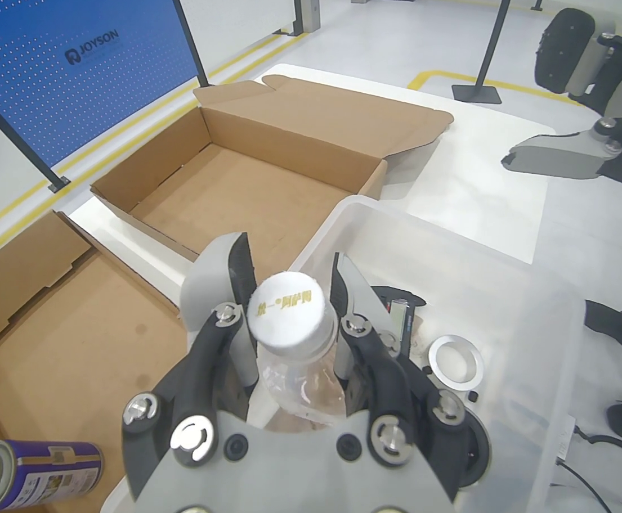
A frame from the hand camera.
In the comparison between the bottle at x=289, y=314 and pixel x=559, y=100, the closer to the camera is the bottle at x=289, y=314.
Pixel x=211, y=81 has a depth from the camera of 2393 mm.
Measured from the camera, pixel x=112, y=183 is 347 mm away.
As far as I can tell, pixel x=485, y=187 is 386 mm from the camera.
Pixel x=27, y=238 has a depth from the camera of 283 mm.
From the lens, pixel x=528, y=228 is about 345 mm away.
